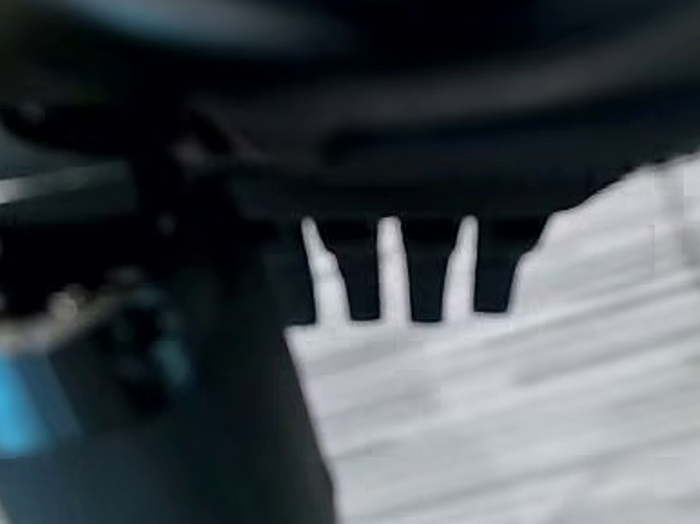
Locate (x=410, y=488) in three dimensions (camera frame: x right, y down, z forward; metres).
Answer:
(0.069, 0.260, 0.599)

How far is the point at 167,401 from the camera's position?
6.4 cm

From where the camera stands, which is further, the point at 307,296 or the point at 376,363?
the point at 376,363

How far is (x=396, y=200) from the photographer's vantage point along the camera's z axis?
7.7cm

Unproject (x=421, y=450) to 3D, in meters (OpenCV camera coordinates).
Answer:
(0.082, 0.219, 0.608)

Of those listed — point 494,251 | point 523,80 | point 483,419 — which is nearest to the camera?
point 523,80

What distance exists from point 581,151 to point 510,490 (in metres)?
0.582

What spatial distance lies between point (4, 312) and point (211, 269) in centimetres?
2.2

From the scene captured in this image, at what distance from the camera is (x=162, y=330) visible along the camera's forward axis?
2.47 inches

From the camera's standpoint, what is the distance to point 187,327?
0.065 meters

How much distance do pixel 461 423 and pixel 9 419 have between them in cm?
58.8

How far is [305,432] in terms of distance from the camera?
81mm

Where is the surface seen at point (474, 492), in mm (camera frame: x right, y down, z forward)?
(137, 256, 571)

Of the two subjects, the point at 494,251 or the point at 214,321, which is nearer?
the point at 214,321

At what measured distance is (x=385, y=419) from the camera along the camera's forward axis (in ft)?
2.092

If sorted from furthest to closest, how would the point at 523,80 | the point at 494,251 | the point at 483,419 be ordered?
1. the point at 483,419
2. the point at 494,251
3. the point at 523,80

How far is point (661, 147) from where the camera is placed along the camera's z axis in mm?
59

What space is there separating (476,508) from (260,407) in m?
0.573

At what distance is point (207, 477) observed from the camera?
2.63 inches

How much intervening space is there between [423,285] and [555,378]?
1.633 ft

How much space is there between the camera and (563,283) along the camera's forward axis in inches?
24.14

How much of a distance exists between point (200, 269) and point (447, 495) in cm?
59.0

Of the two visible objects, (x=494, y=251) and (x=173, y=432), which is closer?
(x=173, y=432)
